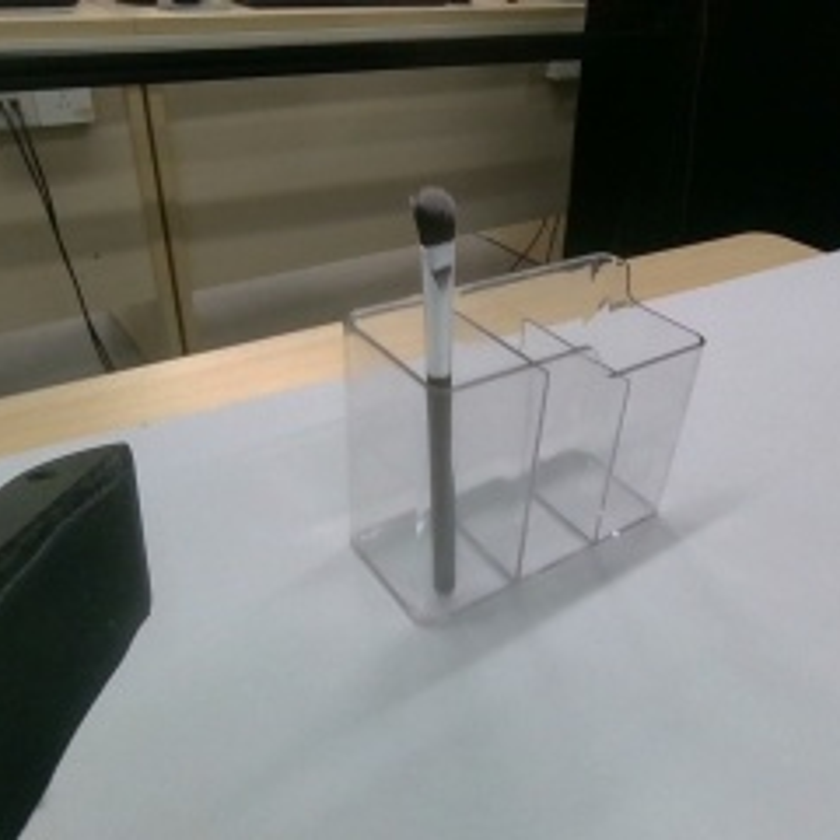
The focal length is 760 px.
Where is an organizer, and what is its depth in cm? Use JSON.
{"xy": [572, 362], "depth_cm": 24.5}
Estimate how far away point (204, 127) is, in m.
1.37
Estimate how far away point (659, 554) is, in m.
0.31
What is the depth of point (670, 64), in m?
1.36
